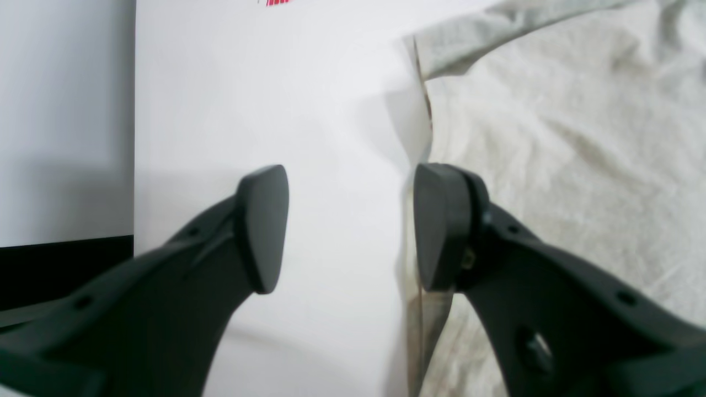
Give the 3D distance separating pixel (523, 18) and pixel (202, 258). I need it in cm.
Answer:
The distance of pixel (523, 18) from pixel (202, 258) is about 24 cm.
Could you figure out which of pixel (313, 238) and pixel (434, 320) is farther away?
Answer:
Between pixel (434, 320) and pixel (313, 238), the one that lies farther from the camera is pixel (313, 238).
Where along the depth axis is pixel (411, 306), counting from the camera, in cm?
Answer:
The picture puts pixel (411, 306) at a depth of 22 cm.
